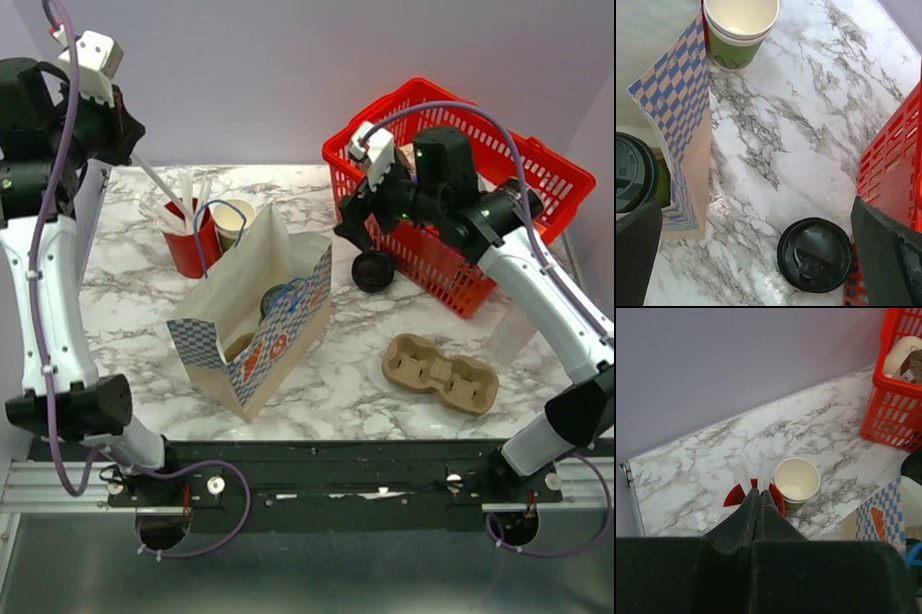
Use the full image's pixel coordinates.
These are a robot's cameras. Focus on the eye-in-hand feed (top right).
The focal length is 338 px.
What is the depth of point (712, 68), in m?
0.505
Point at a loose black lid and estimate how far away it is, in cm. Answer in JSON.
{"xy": [814, 254], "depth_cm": 42.9}
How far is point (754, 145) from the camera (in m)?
0.483
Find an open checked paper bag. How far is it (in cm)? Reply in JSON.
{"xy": [677, 97], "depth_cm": 26.6}
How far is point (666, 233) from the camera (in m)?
0.438
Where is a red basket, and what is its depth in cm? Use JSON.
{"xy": [904, 157], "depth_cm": 32.2}
